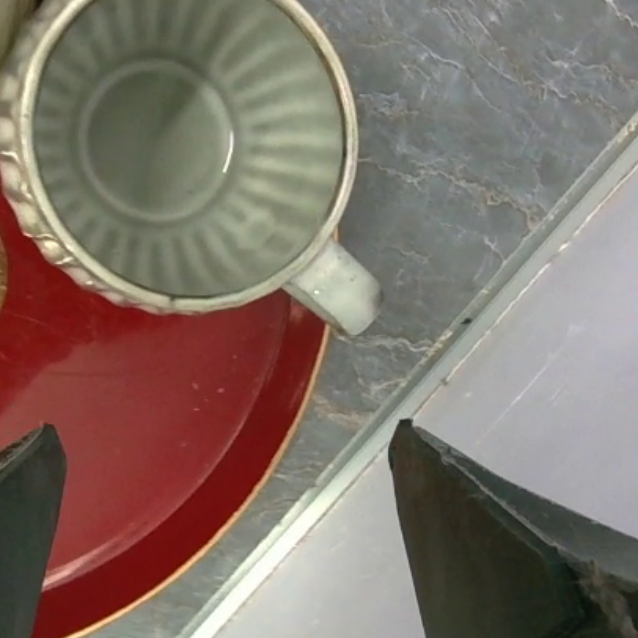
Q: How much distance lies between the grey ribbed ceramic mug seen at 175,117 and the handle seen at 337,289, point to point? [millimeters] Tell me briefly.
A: About 91 millimeters, straight-line.
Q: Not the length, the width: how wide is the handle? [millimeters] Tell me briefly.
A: About 19 millimeters, judging by the image.
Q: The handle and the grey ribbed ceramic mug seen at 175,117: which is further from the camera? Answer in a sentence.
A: The grey ribbed ceramic mug is further away.
